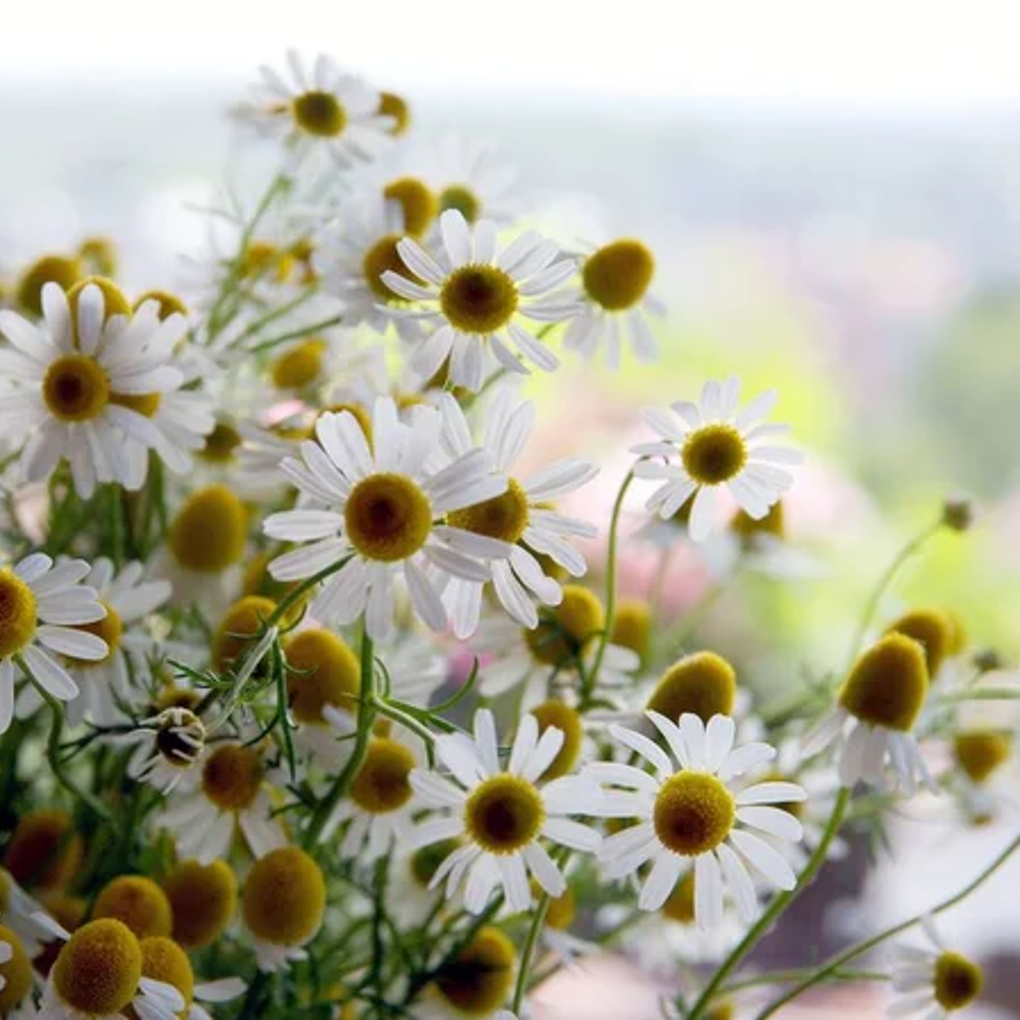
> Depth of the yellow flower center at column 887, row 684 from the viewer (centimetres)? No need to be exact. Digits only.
25
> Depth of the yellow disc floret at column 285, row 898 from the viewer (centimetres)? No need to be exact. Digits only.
25
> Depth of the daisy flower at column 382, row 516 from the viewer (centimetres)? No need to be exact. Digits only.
23
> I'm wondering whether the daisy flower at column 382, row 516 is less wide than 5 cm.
Yes.
